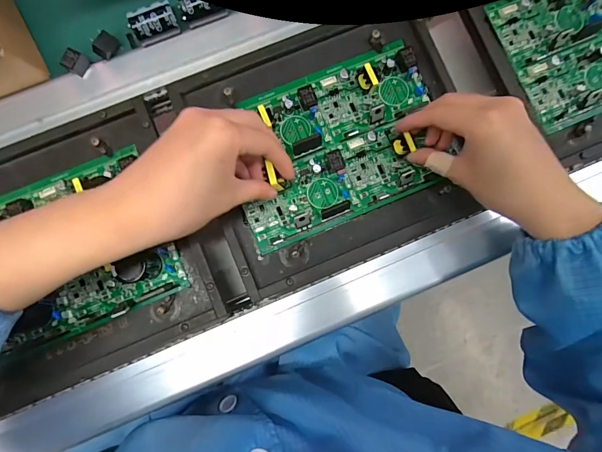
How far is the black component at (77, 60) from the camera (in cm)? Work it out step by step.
Edges: (63, 54), (87, 70)
True size ≈ 2.8 cm
Size in pixels = √((87 − 63)² + (70 − 54)²) = 29 px
Focal length ≈ 360 px
Depth = focal length × true size / size in pixels = 360 × 2.8 / 29 = 34.8 cm
